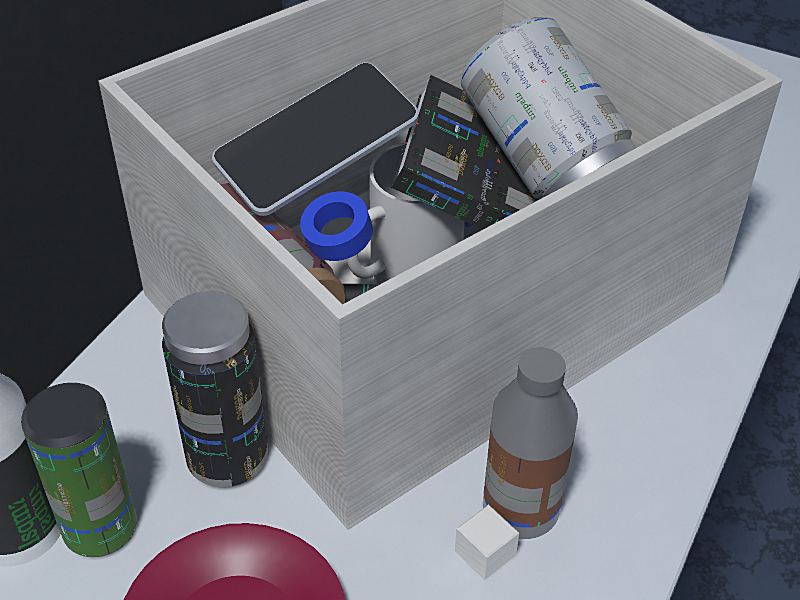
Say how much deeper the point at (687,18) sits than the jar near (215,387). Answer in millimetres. Approximately 2190 millimeters.
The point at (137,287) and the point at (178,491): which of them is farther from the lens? Farther: the point at (137,287)
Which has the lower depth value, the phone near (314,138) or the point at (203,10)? The phone near (314,138), it seems.
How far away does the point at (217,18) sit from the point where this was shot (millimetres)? Depth: 1438 millimeters.
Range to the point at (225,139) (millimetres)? About 924 millimeters.
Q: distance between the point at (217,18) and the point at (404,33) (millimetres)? roughly 527 millimeters
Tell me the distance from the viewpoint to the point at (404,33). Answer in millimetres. The camera is 983 millimeters from the point at (404,33).
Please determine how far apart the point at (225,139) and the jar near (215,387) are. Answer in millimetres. About 254 millimeters apart.
